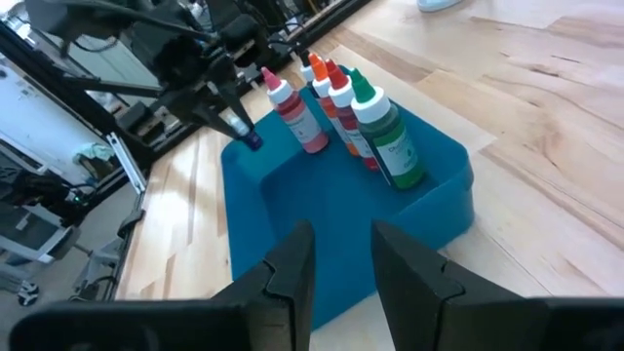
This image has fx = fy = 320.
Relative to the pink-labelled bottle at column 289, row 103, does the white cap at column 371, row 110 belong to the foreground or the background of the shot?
the foreground
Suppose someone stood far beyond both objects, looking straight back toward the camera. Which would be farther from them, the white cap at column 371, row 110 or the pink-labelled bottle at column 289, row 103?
the white cap
